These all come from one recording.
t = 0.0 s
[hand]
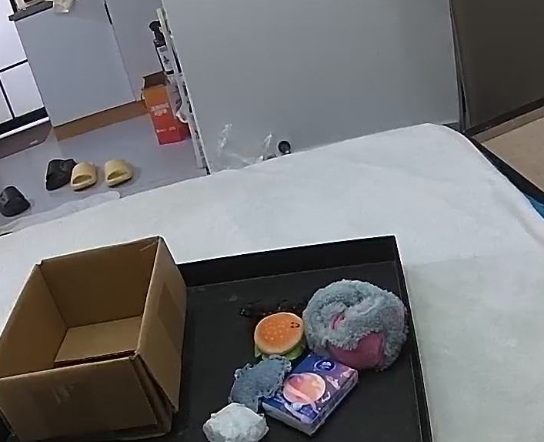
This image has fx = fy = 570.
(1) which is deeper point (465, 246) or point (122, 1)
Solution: Point (122, 1).
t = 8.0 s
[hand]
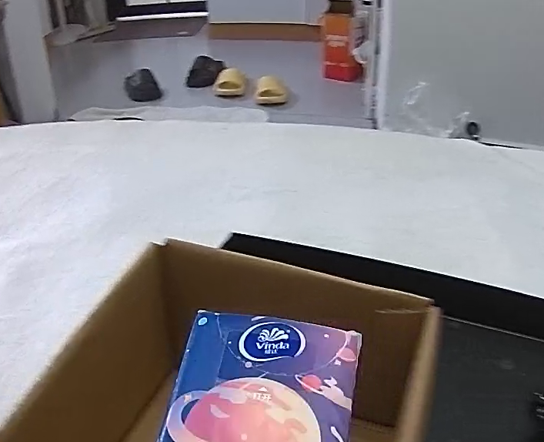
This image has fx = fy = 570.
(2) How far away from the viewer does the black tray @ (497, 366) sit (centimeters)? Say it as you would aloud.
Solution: Thirty-three centimetres.
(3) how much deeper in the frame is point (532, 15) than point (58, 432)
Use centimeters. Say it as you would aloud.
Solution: One hundred eight centimetres.
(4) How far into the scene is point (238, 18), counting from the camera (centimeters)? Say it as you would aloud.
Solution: Two hundred fifty-three centimetres.
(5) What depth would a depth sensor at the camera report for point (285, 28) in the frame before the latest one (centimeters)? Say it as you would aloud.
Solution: One hundred sixty-five centimetres.
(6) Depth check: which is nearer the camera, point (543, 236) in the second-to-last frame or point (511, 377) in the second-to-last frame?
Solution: Point (511, 377) in the second-to-last frame.
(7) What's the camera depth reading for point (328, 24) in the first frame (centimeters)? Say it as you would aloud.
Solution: One hundred sixty-six centimetres.
